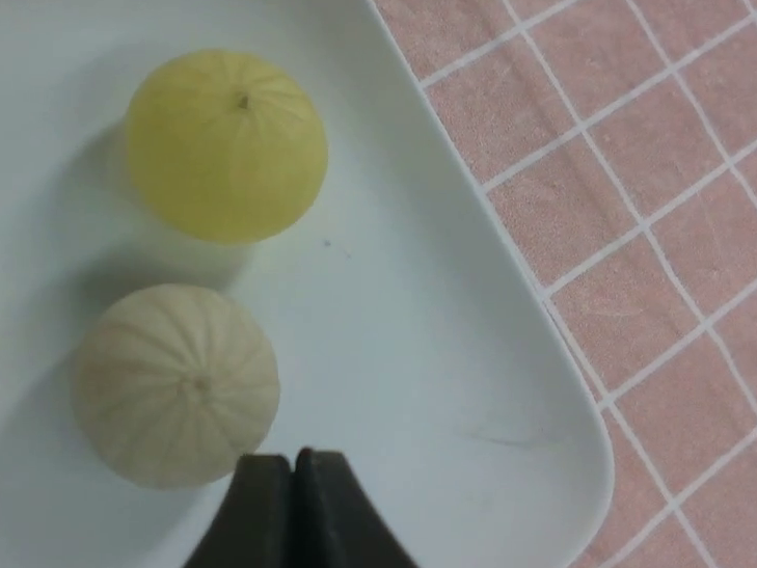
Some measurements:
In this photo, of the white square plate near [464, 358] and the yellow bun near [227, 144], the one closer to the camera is the yellow bun.
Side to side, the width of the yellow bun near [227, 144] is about 5.4 centimeters.
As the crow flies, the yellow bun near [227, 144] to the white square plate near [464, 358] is 10.1 centimeters.
